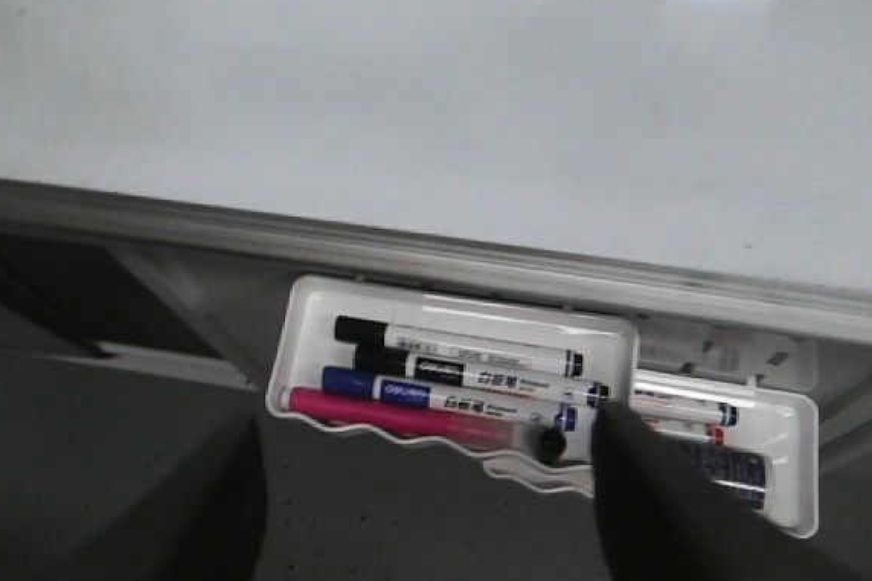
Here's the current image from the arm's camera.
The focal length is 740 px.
Q: Which half of the photo, right or left, would you crop off to keep the part of the white tray at (607, 340)?
A: Left.
Q: If you faced the camera, which of your ears, right or left, would be farther from the whiteboard at (647, 86)?
A: Right.
Q: Turning the picture 90 degrees anticlockwise into portrait, which half would hold the whiteboard at (647, 86), the bottom or top?
A: Top.
